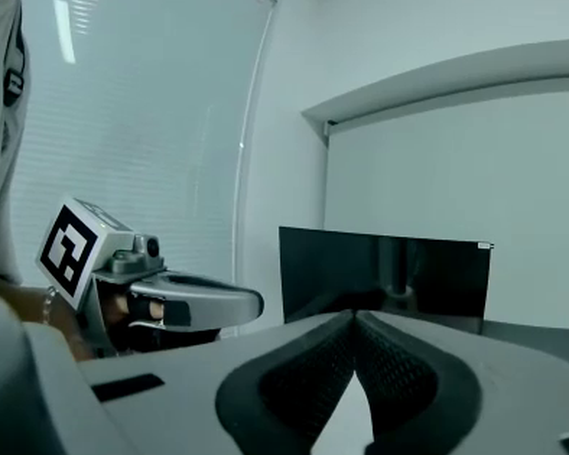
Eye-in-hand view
Distance of the point at (545,159) relative to the point at (318,136) (centimetres)? Roughly is fine.
Answer:
103 cm
Depth comparison between the point at (243,123) and the point at (545,159): which is farther?
Answer:
the point at (243,123)
Which is the far one, the point at (322,280) or the point at (338,191)?
Answer:
the point at (338,191)
Please report the distance between the lens and the point at (400,33). Give it in centimetres. Roughly is fine.
Answer:
59 cm
Does the point at (462,220) or the point at (318,136) sit farther from the camera?
Answer:
the point at (318,136)
Work out how far the point at (338,191) is from the point at (322,280). Give it in centimetres. Roughly is fine.
Answer:
55 cm
Please determine how far apart the point at (462,220) and the point at (243,123) are. Give it in centimetres. Roughly is fine.
Answer:
97 cm
